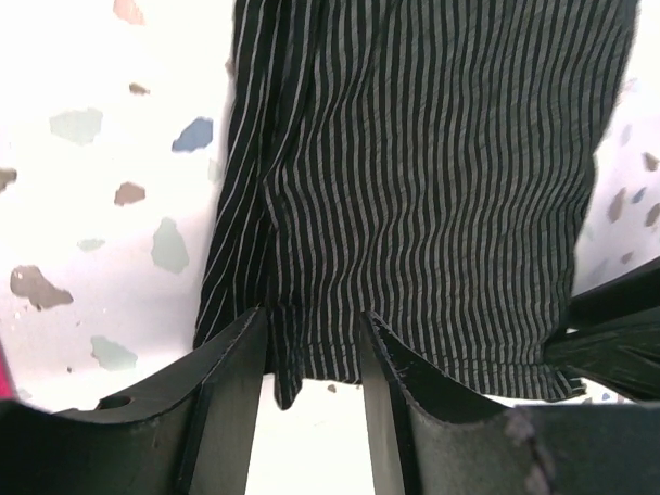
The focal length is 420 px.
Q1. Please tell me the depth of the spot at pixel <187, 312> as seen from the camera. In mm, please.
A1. 163 millimeters

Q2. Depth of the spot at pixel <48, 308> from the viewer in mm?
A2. 144 millimeters

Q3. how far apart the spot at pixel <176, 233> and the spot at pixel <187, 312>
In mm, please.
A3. 32 millimeters

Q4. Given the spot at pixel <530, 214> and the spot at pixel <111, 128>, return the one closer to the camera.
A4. the spot at pixel <111, 128>

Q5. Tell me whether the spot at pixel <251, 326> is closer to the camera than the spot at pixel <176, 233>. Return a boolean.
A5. true

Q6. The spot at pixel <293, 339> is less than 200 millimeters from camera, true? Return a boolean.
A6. true

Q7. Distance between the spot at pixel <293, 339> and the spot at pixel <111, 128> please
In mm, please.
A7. 98 millimeters

